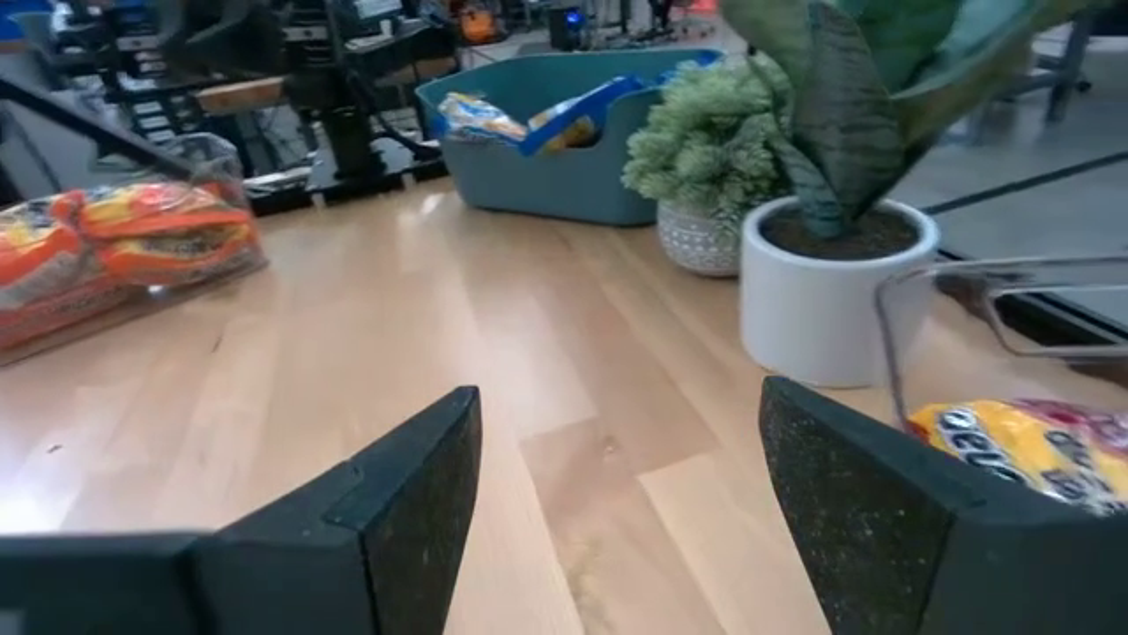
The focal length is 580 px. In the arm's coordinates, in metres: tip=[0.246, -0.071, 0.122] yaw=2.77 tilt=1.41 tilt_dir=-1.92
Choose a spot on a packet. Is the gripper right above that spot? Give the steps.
Packet: pixel (1051, 443)
Spot straight below the gripper: below the picture
Gap right in the picture ≈ 0.137 m
Gap up in the picture ≈ 0.051 m
Picture right, in the arm's axes = (cos(yaw), sin(yaw)) = (cos(2.77), sin(2.77)) = (-0.932, 0.363)
Picture up, in the arm's axes = (-sin(yaw), cos(yaw)) = (-0.363, -0.932)
Move = gap right · picture right + gap up · picture up = 0.137 · (-0.932, 0.363) + 0.051 · (-0.363, -0.932) = (-0.146, 0.002) m
Target = tip + move = (0.246, -0.071) + (-0.146, 0.002) = (0.100, -0.069) m
Length of the move = √((-0.146)² + 0.002²) = 0.146 m
Lined up (within 0.02 m)? 0.146 ≥ 0.02, so no
